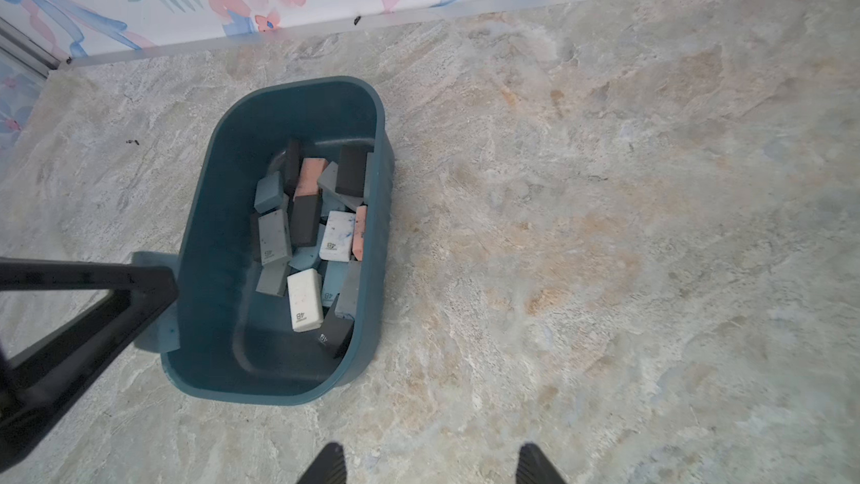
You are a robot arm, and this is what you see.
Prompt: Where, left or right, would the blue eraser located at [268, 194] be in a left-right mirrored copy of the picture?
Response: Right

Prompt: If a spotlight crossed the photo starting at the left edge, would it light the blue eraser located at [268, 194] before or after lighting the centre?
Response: Before

